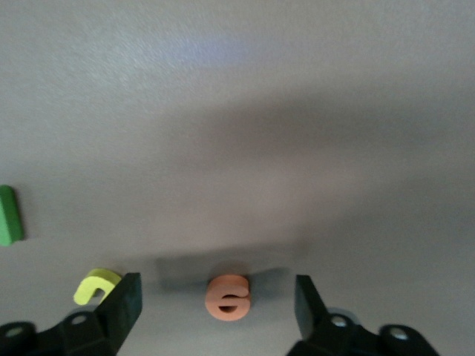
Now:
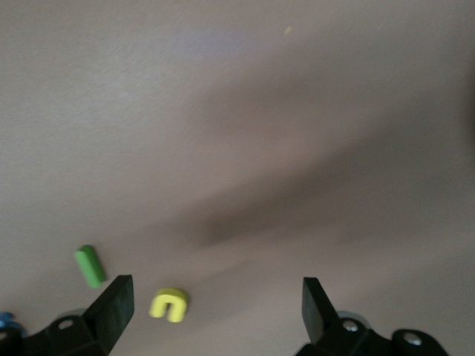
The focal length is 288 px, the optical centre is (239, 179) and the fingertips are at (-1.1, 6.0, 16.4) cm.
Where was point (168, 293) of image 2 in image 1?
[102, 275]
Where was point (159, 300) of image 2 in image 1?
[90, 282]
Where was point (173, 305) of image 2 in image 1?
[103, 292]
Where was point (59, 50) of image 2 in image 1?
out of view
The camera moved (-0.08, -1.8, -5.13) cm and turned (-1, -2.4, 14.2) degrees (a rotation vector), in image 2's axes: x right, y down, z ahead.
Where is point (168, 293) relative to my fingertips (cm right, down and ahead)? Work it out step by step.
In image 1: (102, 275)
Lens distortion: small
With the camera's turn undone = (102, 275) rotated by (1, 2.4, -14.2) degrees = (143, 296)
Parallax in x = 143 - 168 = -25 px
Pixels from centre = 143 - 239 = -96 px
Depth = (focal length × move right - pixels from centre × move ahead) / parallax = (288 × (-0.08) - (-96) × (-5.13)) / (-25) = (-23.04 - 492.48) / (-25) = -515.52 / (-25) = 20.6 cm
Right of the camera = (x - centre x) × depth / focal length = (168 - 239) × 20.6 / 288 = -5.1 cm
Down from the camera = (y - centre y) × depth / focal length = (293 - 179) × 20.6 / 288 = 8.2 cm
From the fingertips = (right, down, depth) - fingertips = (-5.1, 8.2, 20.6) - (-1.1, 6.0, 16.4) = (-4.0, 2.2, 4.2) cm
Between the fingers? no
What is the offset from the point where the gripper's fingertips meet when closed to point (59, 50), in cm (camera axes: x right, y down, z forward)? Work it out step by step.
In image 1: out of view, so can't triangulate
Estimated depth ≈ 16.9 cm
Right of the camera ≈ -10.7 cm
Down from the camera ≈ -7.7 cm
From the fingertips = (right, down, depth) - fingertips = (-10.7, -7.7, 16.9) - (-1.1, 6.0, 16.4) = (-9.6, -13.7, 0.5) cm
Between the fingers? no
